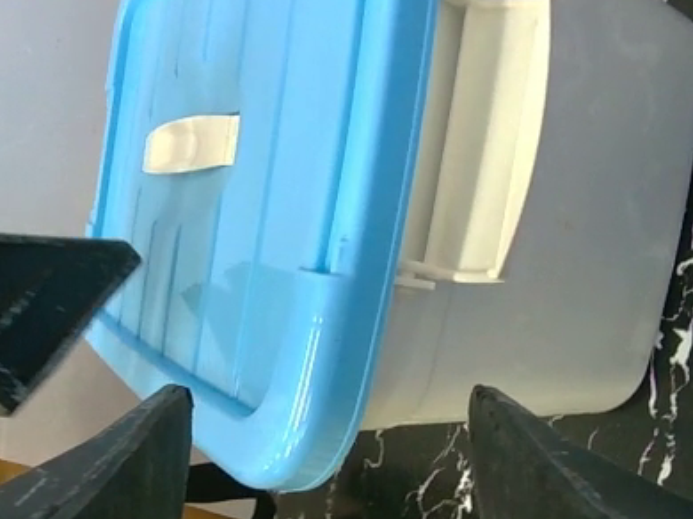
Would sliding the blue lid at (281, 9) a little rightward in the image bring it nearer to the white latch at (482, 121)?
Yes.
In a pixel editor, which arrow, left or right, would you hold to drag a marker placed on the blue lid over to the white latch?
Right.
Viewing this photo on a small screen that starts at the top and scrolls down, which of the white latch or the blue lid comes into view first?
The blue lid.
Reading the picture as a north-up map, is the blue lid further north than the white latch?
Yes.
